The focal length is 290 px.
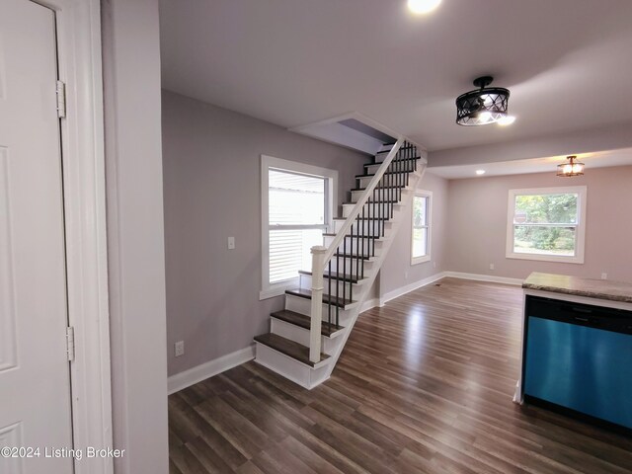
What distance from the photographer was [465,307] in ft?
15.6

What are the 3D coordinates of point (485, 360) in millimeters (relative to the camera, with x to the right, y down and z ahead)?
(1748, 1279, 3010)

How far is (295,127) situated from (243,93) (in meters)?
0.91

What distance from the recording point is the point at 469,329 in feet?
12.6

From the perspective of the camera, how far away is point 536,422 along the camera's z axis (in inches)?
83.6

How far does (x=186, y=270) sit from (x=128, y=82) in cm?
181

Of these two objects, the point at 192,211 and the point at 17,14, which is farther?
the point at 192,211

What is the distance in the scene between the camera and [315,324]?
255cm

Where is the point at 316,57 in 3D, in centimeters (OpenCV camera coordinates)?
(0, -117, 190)

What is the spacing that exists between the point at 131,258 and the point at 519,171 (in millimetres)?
6719

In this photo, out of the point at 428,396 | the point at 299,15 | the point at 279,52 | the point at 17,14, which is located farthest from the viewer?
the point at 428,396

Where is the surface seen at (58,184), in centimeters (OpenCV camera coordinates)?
(-83, -17, 94)

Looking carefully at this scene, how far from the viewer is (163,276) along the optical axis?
106cm

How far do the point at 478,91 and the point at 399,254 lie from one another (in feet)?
11.2

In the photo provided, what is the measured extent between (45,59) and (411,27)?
5.32 feet

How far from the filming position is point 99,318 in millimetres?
973

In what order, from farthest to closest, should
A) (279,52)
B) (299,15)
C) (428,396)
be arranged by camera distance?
(428,396), (279,52), (299,15)

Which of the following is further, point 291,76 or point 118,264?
point 291,76

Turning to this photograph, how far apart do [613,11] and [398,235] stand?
12.8 ft

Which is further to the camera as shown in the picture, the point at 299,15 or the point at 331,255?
the point at 331,255

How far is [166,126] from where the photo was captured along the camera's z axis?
7.71 ft

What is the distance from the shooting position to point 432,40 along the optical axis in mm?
1700

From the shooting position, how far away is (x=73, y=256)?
0.96 m
